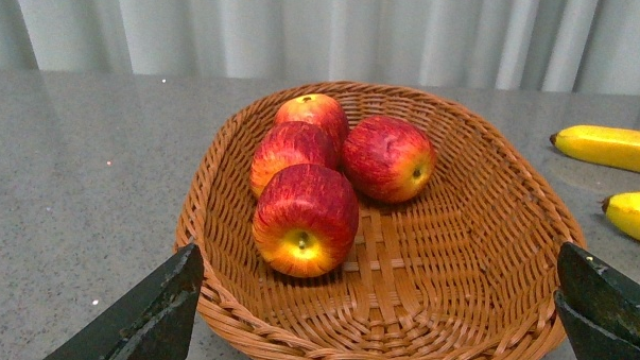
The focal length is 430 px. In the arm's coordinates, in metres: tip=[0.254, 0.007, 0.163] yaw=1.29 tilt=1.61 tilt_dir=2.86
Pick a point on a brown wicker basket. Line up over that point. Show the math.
Brown wicker basket: pixel (463, 324)
Going straight down, the gripper lands: below the image
Error right in the image ≈ 0.072 m
Error up in the image ≈ 0.095 m
Image right, in the arm's axes = (cos(yaw), sin(yaw)) = (cos(1.29), sin(1.29)) = (0.277, 0.961)
Image up, in the arm's axes = (-sin(yaw), cos(yaw)) = (-0.961, 0.277)
Move = error right * image right + error up * image up = 0.072 * (0.277, 0.961) + 0.095 * (-0.961, 0.277) = (-0.071, 0.096) m
Target = tip + move = (0.254, 0.007) + (-0.071, 0.096) = (0.183, 0.103) m
Length of the move = sqrt((-0.071)^2 + 0.096^2) = 0.119 m
Lined up to begin with (within 0.02 m)? 0.119 >= 0.02, so no
